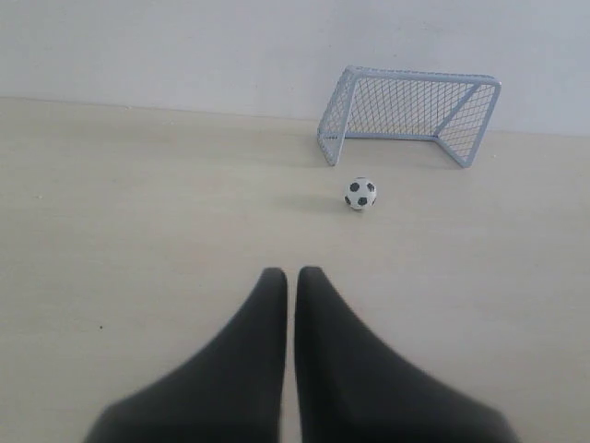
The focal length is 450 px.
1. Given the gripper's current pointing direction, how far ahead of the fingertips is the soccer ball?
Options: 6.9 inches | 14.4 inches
14.4 inches
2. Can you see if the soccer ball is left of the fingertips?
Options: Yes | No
No
